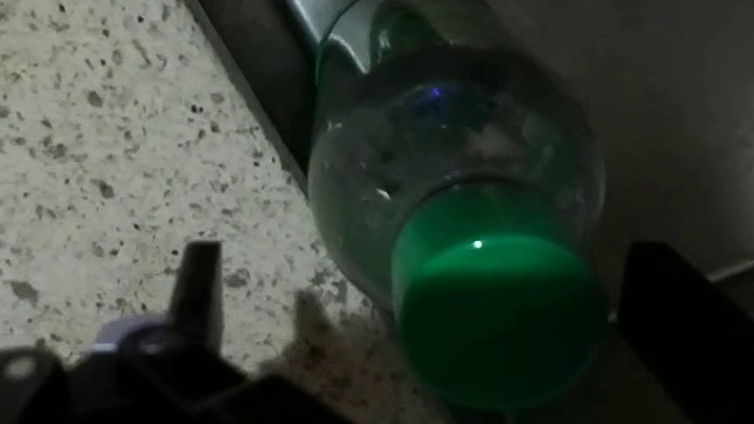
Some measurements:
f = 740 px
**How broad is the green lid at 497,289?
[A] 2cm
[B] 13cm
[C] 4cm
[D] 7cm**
C

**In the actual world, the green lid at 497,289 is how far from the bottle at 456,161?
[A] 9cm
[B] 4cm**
B

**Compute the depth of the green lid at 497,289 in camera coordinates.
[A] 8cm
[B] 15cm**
B

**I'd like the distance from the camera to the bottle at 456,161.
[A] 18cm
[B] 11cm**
A

